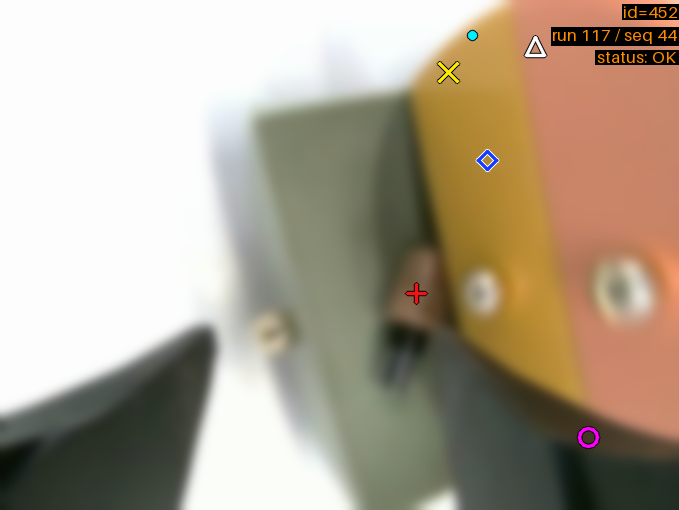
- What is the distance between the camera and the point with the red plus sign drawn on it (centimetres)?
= 27.4
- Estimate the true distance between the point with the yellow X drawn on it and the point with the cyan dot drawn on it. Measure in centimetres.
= 2.2
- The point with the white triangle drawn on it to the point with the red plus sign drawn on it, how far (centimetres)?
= 13.1
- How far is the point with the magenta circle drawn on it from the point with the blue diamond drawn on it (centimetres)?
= 18.0
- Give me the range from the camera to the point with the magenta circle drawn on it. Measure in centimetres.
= 7.1
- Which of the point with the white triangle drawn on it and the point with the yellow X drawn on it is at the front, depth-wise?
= point with the white triangle drawn on it
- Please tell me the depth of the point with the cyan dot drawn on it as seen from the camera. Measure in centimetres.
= 23.6
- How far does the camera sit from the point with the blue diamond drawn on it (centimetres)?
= 23.4
